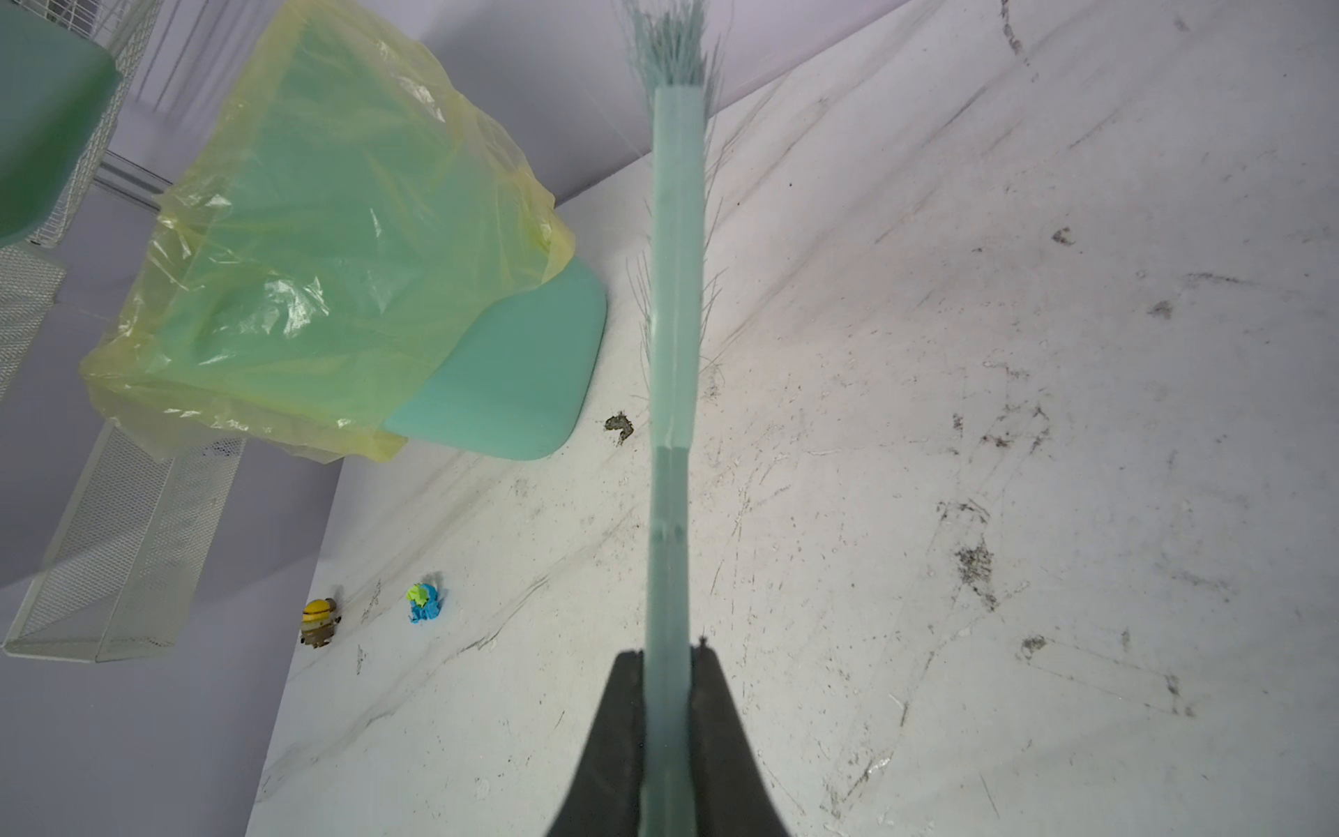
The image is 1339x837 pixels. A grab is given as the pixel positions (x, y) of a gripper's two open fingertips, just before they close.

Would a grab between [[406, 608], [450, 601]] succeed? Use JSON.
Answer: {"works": true}

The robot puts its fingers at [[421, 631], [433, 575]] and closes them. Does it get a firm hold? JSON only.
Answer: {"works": true}

